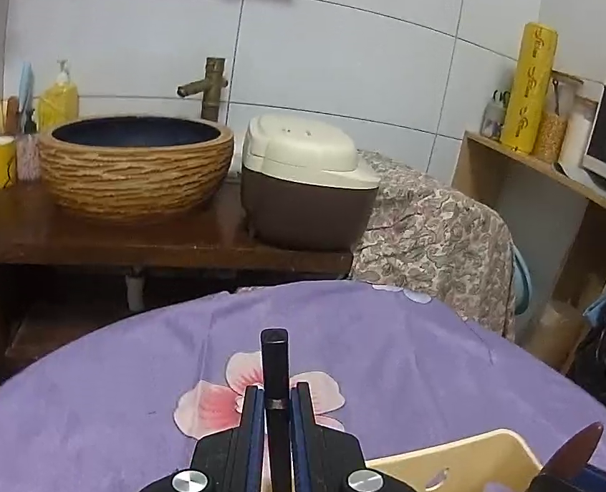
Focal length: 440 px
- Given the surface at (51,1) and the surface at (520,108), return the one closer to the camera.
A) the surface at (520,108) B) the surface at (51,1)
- B
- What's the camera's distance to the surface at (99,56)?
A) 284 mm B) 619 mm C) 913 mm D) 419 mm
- C
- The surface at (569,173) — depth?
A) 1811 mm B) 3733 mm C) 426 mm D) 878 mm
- D
